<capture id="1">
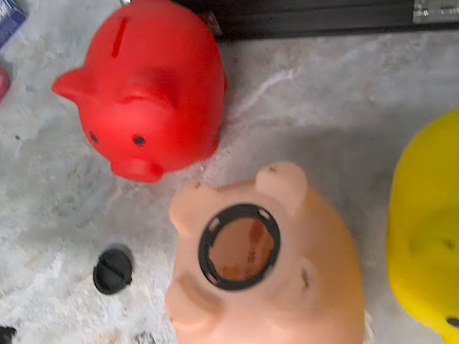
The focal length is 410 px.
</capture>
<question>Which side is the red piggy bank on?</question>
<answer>Left</answer>
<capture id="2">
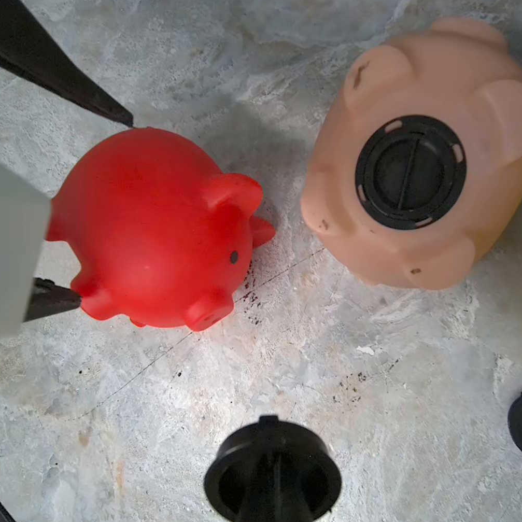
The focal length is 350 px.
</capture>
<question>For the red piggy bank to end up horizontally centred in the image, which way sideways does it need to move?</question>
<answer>Right</answer>
